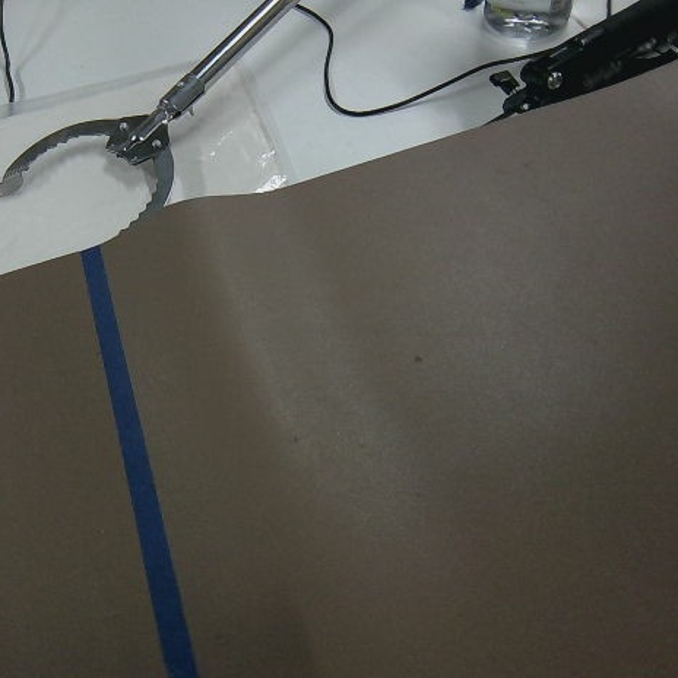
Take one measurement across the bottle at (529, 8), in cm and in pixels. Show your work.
True size ≈ 6.7 cm
Opposite edges: (484, 8), (570, 8)
Size in pixels = 570 - 484 = 86 px
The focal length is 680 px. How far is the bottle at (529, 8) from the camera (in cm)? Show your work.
Distance from the camera = focal length × true size / size in pixels = 680 × 6.7 / 86 = 53.0 cm
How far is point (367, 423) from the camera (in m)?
0.268
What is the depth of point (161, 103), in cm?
51.2
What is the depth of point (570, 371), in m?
0.269
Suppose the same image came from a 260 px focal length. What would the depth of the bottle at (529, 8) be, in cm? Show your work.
Distance from the camera = focal length × true size / size in pixels = 260 × 6.7 / 86 = 20.3 cm
